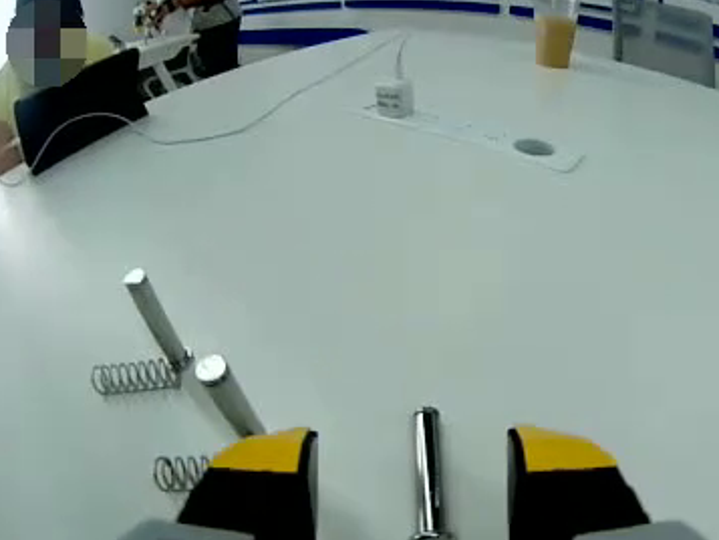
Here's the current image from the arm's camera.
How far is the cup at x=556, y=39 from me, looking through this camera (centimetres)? That's 59.3 cm.
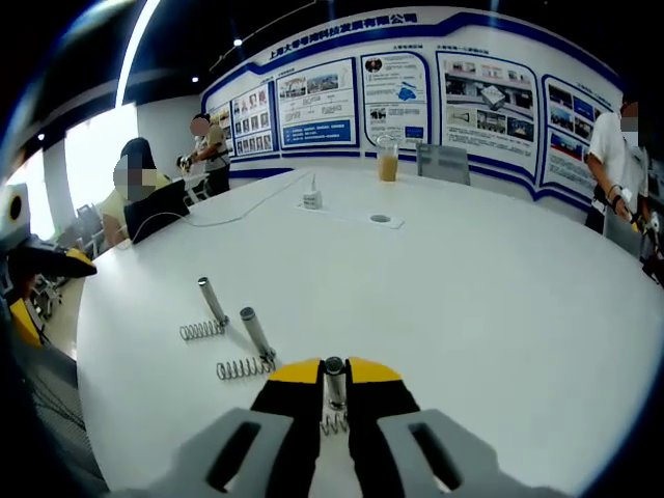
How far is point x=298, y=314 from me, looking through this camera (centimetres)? That's 22.1 cm.
